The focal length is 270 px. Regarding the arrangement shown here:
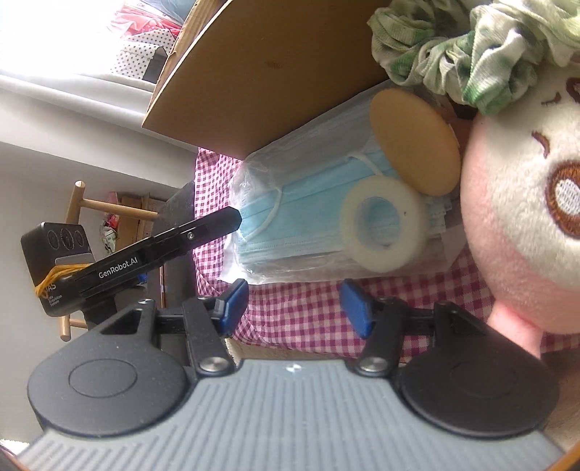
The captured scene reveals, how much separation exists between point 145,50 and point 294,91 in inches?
62.99

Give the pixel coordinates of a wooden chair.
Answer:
(109, 210)

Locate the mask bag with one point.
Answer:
[308, 225]

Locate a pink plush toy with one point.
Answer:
(526, 217)

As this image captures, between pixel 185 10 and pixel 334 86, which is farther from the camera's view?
pixel 185 10

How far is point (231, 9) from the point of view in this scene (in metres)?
0.13

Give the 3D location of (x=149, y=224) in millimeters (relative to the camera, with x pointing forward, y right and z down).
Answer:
(1329, -801, 7)

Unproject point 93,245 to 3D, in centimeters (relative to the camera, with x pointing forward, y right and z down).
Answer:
(131.0, -122.9, 13.6)

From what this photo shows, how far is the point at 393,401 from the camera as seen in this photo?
0.139 ft

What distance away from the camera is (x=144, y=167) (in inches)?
45.43

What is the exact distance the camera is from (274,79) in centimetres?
19.3

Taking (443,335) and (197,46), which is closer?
(443,335)

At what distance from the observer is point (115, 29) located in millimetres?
1359

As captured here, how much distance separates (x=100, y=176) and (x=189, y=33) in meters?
1.15

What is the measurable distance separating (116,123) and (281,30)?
122.0 cm

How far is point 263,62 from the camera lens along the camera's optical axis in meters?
0.17

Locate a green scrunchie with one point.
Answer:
[479,54]

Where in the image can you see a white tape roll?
[381,232]

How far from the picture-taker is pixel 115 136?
1027 mm

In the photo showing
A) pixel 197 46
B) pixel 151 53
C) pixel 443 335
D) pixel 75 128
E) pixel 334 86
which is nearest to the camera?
pixel 443 335

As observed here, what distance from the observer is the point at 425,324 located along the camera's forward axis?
81mm

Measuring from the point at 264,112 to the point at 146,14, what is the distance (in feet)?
7.54
